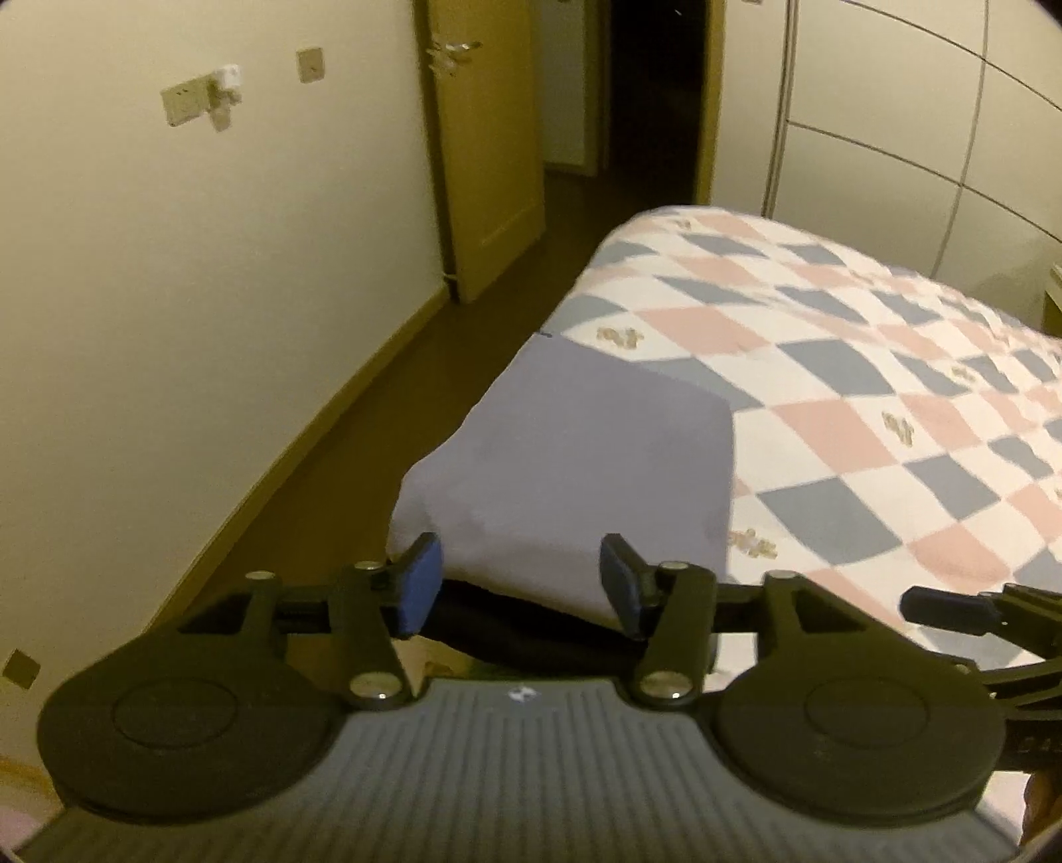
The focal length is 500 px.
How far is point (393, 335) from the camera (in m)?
1.68
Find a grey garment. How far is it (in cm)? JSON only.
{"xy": [584, 445], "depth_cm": 32.6}
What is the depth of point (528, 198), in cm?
210.2
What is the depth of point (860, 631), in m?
0.06
